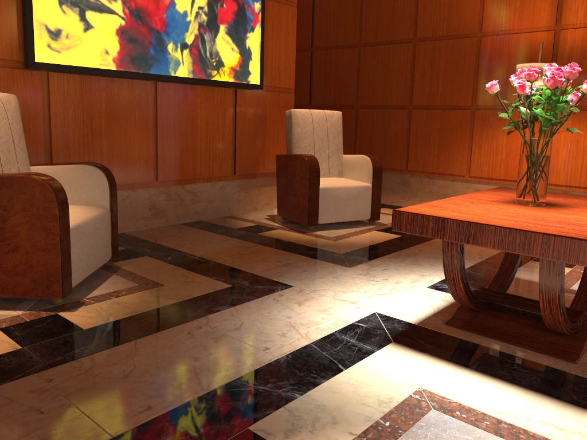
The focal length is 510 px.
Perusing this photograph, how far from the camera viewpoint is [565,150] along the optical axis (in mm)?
5181

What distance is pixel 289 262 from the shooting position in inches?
124

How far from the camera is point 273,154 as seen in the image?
4840 mm

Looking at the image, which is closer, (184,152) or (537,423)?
(537,423)

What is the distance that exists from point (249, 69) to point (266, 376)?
3182 mm

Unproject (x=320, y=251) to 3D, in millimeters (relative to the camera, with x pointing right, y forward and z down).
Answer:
(180, 3421, 347)

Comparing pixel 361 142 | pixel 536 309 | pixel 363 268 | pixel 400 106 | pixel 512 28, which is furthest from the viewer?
pixel 361 142

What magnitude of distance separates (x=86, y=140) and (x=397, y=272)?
2229 mm

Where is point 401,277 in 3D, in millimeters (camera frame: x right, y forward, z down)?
(614, 2888, 443)

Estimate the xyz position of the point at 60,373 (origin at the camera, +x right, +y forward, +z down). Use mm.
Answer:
(-784, 1710, 585)

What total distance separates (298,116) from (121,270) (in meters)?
2.12

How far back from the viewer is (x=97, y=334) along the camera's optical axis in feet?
6.63

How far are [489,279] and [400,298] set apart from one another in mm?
685

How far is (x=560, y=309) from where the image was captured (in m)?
1.80

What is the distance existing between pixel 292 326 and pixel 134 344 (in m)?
0.64

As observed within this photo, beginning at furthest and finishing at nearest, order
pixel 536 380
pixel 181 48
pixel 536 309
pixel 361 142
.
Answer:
1. pixel 361 142
2. pixel 181 48
3. pixel 536 309
4. pixel 536 380

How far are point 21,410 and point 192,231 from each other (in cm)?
245

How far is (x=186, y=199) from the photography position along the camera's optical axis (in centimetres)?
418

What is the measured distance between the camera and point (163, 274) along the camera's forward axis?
9.22 ft

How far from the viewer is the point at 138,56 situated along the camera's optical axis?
3587 mm

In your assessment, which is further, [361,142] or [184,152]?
[361,142]

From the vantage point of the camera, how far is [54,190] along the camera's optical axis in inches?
86.6

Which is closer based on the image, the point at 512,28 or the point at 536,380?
the point at 536,380
